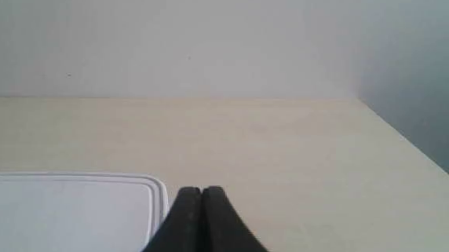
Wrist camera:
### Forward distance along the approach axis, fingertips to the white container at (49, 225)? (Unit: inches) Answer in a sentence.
The fingertips would draw even with the white container at (49, 225) after a forward move of 6.7 inches.

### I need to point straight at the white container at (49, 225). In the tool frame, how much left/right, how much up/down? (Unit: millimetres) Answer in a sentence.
To center the white container at (49, 225) on the tool axis, the gripper moves 121 millimetres to the left and 131 millimetres down.

